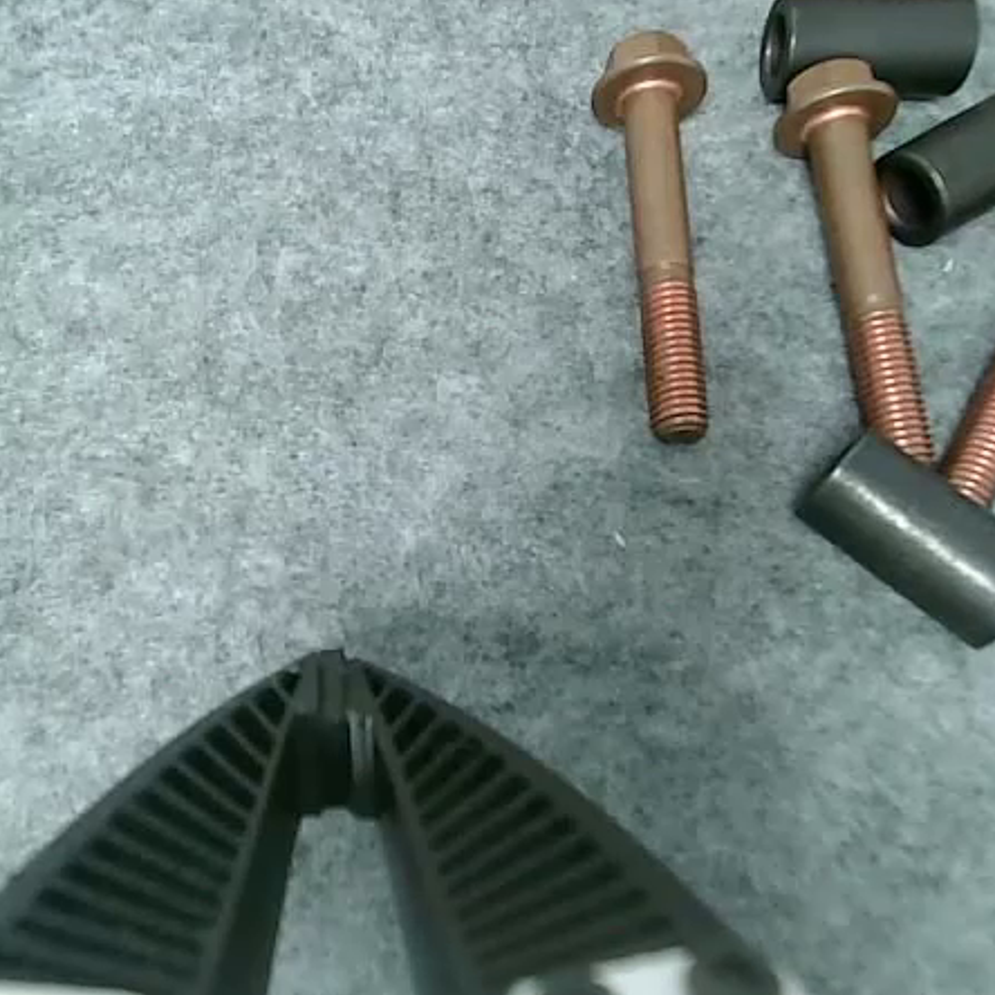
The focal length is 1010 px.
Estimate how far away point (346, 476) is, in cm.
17.3
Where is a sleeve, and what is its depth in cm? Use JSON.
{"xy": [928, 536], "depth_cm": 15.2}
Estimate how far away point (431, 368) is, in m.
0.180
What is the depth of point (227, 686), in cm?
16.2
